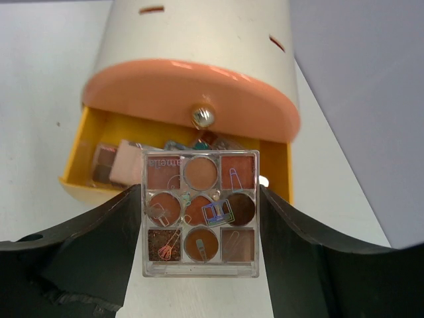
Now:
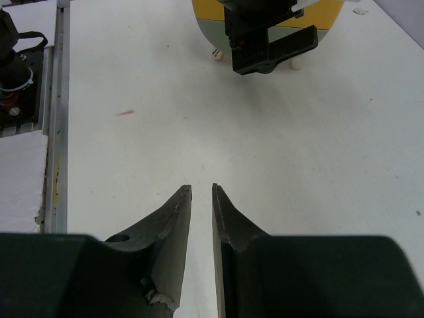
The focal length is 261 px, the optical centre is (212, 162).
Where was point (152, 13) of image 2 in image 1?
[34, 58]
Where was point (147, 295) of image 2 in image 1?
on the gripper
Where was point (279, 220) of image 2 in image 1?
out of view
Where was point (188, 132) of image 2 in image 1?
hidden
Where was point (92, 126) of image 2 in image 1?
out of view
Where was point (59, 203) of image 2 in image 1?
out of view
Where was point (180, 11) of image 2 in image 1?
[77, 60]
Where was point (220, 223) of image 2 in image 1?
on the gripper
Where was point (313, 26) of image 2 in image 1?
moved
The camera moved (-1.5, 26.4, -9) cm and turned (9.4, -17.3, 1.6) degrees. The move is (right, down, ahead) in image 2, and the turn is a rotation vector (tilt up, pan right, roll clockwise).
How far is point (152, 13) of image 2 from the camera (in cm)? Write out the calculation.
In image 1: (34, 58)
Lens distortion: small
Without the rotation = (34, 58) rotated by (-9.4, 17.3, -1.6) degrees = (136, 119)
Shift in y = 119 - 13 = 106 px
Pixels from centre = 119 - 162 = -43 px
Depth = (focal length * move down - pixels from centre * move ahead) / shift = (261 * 26.4 - (-43) * (-9)) / 106 = (6890.4 - 387) / 106 = 6503.4 / 106 = 61.4 cm
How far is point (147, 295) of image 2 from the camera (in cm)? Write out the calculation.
In image 1: it moves with the camera, so can't triangulate
Depth by eye: about 6.3 cm
